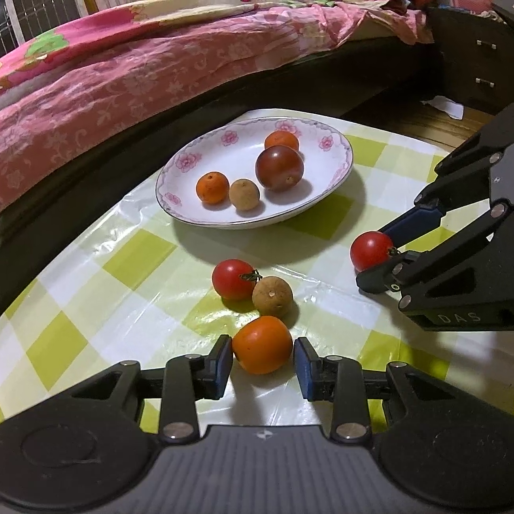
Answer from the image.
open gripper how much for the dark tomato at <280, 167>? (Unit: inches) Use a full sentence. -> The width of the dark tomato at <280, 167> is 1.7 inches.
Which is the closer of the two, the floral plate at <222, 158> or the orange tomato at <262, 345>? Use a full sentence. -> Checking the floral plate at <222, 158> against the orange tomato at <262, 345>, the one with less depth is the orange tomato.
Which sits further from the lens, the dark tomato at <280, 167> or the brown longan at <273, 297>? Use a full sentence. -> Comparing the brown longan at <273, 297> with the dark tomato at <280, 167>, the object at greater depth is the dark tomato.
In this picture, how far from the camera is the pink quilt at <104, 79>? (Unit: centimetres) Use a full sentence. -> The depth of the pink quilt at <104, 79> is 23.9 centimetres.
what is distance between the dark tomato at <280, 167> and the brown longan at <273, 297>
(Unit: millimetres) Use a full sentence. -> The distance separating the dark tomato at <280, 167> and the brown longan at <273, 297> is roughly 117 millimetres.
